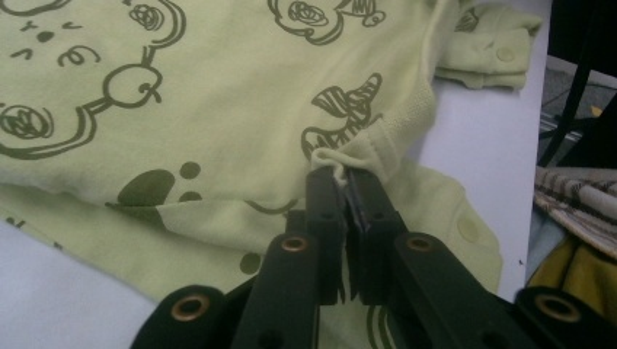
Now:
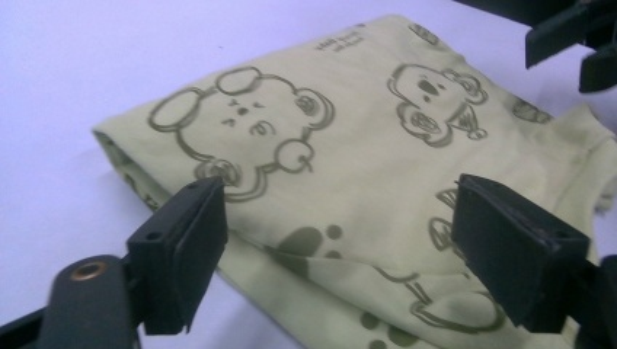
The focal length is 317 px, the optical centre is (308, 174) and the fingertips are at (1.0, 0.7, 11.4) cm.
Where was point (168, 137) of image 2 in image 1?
out of view
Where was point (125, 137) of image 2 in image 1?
out of view
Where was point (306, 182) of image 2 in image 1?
[152, 116]
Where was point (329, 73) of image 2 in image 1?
out of view
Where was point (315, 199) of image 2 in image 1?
[164, 135]
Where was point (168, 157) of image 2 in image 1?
out of view
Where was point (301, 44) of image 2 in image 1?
out of view
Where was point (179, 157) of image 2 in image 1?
out of view
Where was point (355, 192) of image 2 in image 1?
[217, 118]
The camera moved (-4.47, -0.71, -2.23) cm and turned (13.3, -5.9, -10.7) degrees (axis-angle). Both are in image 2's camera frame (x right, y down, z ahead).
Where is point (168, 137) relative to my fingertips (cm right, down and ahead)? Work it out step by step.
Match in image 1: out of view, so can't triangulate
Depth ≈ 14.3 cm
Right of the camera = (x − centre x) × depth ÷ focal length = (168 − 308) × 14.3 ÷ 317 = -6.3 cm
Down from the camera = (y − centre y) × depth ÷ focal length = (137 − 174) × 14.3 ÷ 317 = -1.7 cm
Offset = (right, down, depth) − fingertips = (-6.3, -1.7, 14.3) − (1.0, 0.7, 11.4) = (-7.3, -2.4, 2.9) cm
Between the fingers? no
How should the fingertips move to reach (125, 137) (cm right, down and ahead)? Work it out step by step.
Match in image 1: out of view, so can't triangulate
Depth ≈ 14.0 cm
Right of the camera = (x − centre x) × depth ÷ focal length = (125 − 308) × 14.0 ÷ 317 = -8.1 cm
Down from the camera = (y − centre y) × depth ÷ focal length = (137 − 174) × 14.0 ÷ 317 = -1.6 cm
Offset = (right, down, depth) − fingertips = (-8.1, -1.6, 14.0) − (1.0, 0.7, 11.4) = (-9.1, -2.3, 2.6) cm
Between the fingers? no
